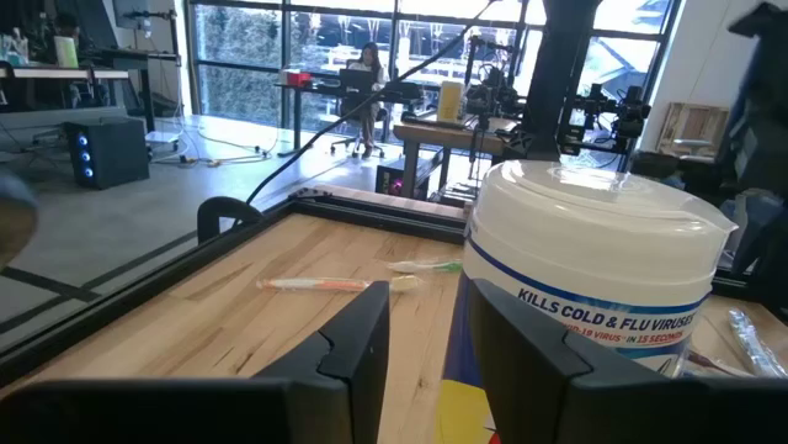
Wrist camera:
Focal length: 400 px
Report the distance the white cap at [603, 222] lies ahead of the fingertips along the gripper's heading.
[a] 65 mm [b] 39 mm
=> [b]
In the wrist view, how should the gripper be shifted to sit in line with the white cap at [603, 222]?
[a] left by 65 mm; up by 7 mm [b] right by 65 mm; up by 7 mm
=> [b]
